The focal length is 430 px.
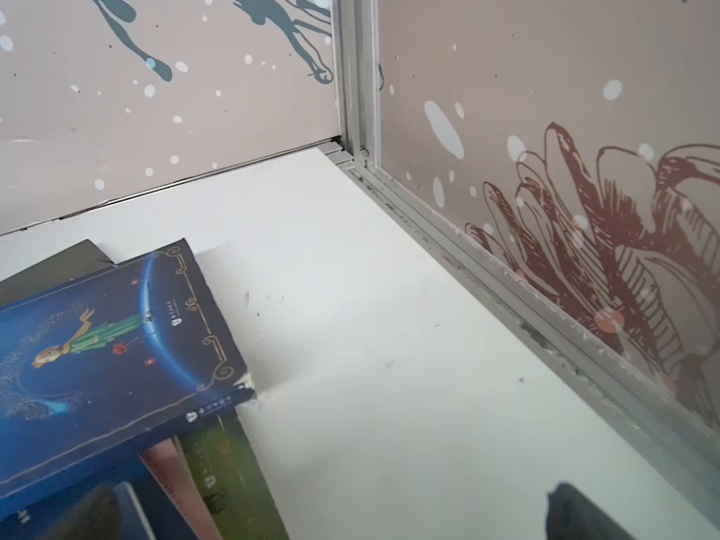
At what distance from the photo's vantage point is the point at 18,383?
19.5 cm

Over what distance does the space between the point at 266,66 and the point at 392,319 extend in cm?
31.7

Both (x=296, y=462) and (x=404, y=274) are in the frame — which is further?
(x=404, y=274)

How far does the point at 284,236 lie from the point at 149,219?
0.441 feet

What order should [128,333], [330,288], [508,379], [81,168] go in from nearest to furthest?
[128,333], [508,379], [330,288], [81,168]

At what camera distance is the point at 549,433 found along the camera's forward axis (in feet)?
0.725

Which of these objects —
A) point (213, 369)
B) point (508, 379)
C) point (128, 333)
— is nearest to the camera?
point (213, 369)

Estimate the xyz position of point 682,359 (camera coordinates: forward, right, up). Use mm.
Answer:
(271, 193, -50)

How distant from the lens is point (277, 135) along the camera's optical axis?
496 millimetres

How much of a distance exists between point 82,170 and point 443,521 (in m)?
0.440

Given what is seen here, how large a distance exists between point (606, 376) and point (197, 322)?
24.9 cm

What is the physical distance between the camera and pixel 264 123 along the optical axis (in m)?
0.483

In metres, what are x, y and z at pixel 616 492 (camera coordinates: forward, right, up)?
(0.199, 0.114, -0.093)

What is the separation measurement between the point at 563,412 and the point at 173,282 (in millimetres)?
226

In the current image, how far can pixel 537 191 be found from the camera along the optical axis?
12.78 inches

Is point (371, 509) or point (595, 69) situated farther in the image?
point (595, 69)

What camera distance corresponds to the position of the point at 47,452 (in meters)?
0.162

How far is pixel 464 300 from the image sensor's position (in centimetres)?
29.0

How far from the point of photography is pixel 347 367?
0.828 feet

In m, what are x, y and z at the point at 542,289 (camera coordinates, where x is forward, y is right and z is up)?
(0.357, 0.147, -0.014)

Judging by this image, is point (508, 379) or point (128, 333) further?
point (508, 379)

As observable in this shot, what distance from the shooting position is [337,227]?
14.15 inches

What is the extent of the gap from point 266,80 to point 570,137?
31.8 centimetres
